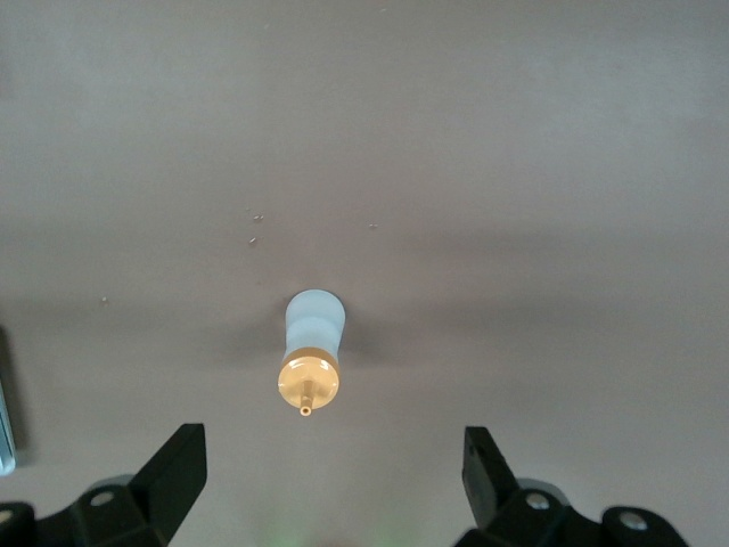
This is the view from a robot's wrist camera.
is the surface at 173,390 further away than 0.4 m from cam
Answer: Yep.
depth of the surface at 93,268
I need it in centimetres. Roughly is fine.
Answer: 50 cm.
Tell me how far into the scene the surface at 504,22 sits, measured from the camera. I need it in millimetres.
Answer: 457 mm.
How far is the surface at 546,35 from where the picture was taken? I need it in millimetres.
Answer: 463 mm.
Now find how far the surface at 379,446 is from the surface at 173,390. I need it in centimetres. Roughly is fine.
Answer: 28 cm.
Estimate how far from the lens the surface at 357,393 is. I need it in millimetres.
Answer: 573 mm.
